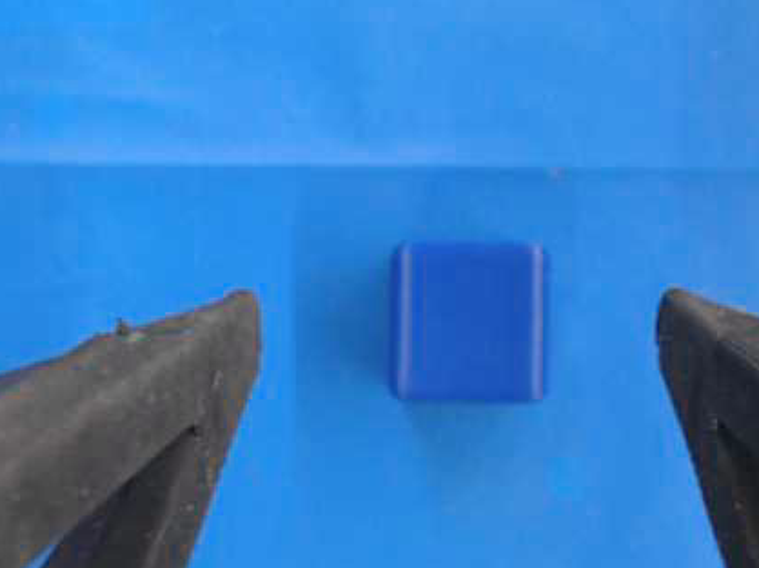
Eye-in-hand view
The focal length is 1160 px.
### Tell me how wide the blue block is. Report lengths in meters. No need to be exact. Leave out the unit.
0.04

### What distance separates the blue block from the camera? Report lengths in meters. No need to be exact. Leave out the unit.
0.30

